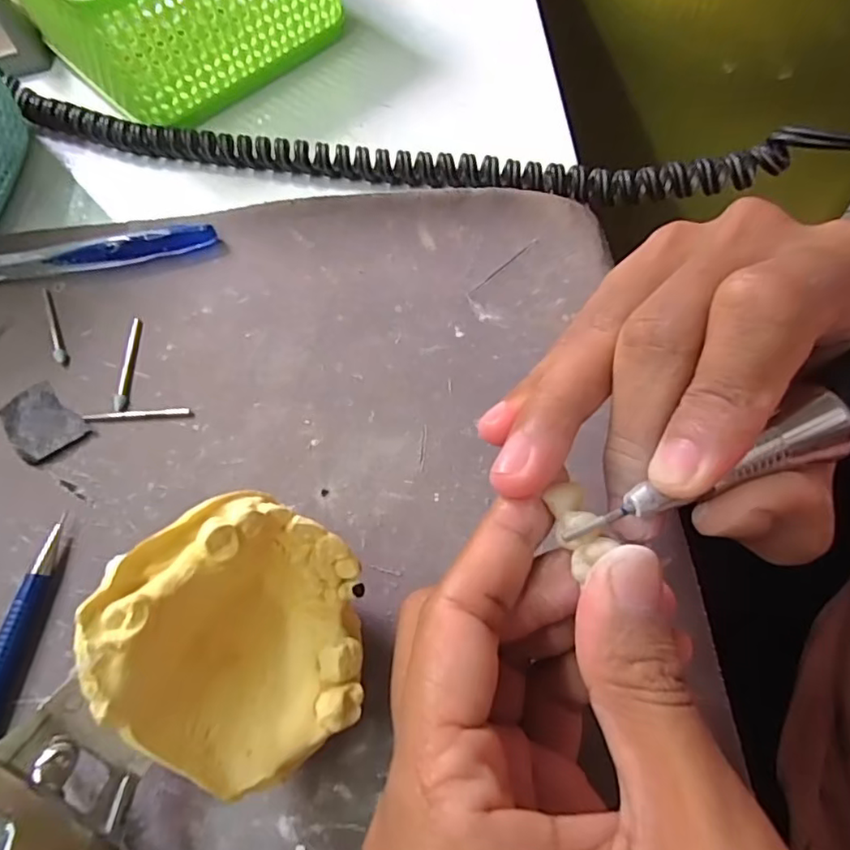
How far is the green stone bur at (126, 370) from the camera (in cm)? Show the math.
Opposite edges: (136, 317), (120, 412)
Physical size: about 3.7 cm
Apparent size = sqrt((136 - 120)^2 + (412 - 317)^2) = 96 px
Focal length: about 580 px
Depth = focal length * physical size / apparent size = 580 * 3.7 / 96 = 22.4 cm
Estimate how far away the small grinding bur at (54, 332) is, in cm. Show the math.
Opposite edges: (43, 289), (65, 367)
Physical size: about 3.2 cm
Apparent size = sqrt((65 - 43)^2 + (367 - 289)^2) = 81 px
Depth = focal length * physical size / apparent size = 580 * 3.2 / 81 = 22.9 cm
